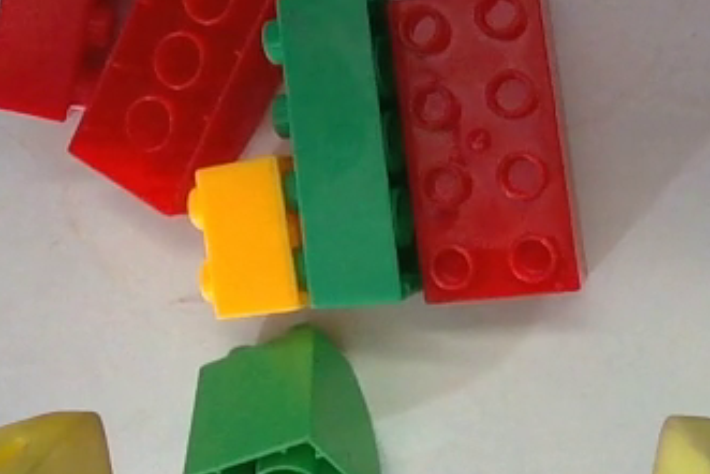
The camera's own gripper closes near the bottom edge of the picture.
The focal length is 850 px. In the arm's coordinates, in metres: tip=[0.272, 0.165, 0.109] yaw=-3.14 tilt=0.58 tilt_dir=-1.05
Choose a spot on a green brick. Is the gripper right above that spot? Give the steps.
Green brick: at (282, 453)
Going straight down, the gripper lands at: (516, 321)
Offset right in the image ≈ -0.046 m
Offset up in the image ≈ -0.027 m
Image right, in the arm's axes = (cos(yaw), sin(yaw)) = (cos(-3.14), sin(-3.14)) = (-1.000, -0.002)
Image up, in the arm's axes = (-sin(yaw), cos(yaw)) = (0.002, -1.000)
Move = offset right × image right + offset up × image up = -0.046 × (-1.000, -0.002) + (-0.027) × (0.002, -1.000) = (0.046, 0.027) m
New position = tip + move = (0.272, 0.165) + (0.046, 0.027) = (0.318, 0.192) m
Distance to move = √(0.046² + 0.027²) = 0.053 m
Lined up (within 0.02 m)? 0.053 ≥ 0.02, so no
